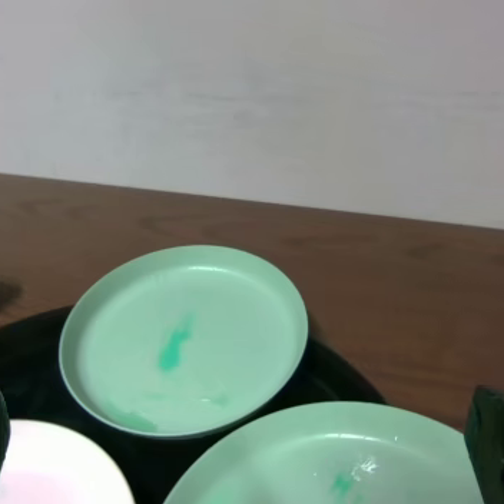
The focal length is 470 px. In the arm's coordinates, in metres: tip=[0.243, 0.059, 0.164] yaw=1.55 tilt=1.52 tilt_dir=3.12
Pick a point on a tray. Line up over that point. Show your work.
Tray: pixel (27, 351)
Going straight down, the gripper lands: below the image
Gap right in the image ≈ -0.170 m
Gap up in the image ≈ 0.223 m
Image right, in the arm's axes = (cos(yaw), sin(yaw)) = (cos(1.55), sin(1.55)) = (0.021, 1.000)
Image up, in the arm's axes = (-sin(yaw), cos(yaw)) = (-1.000, 0.021)
Move = gap right × image right + gap up × image up = -0.170 × (0.021, 1.000) + 0.223 × (-1.000, 0.021) = (-0.227, -0.165) m
New position = tip + move = (0.243, 0.059) + (-0.227, -0.165) = (0.016, -0.106) m
Length of the move = √((-0.227)² + (-0.165)²) = 0.281 m
Already lined up (within 0.02 m)? 0.281 ≥ 0.02, so no
